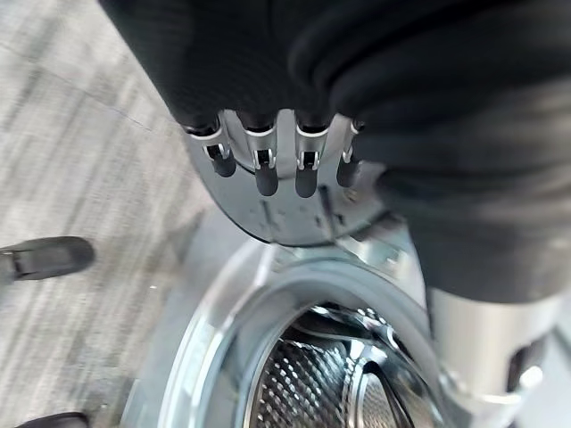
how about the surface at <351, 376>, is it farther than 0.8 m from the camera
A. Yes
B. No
B
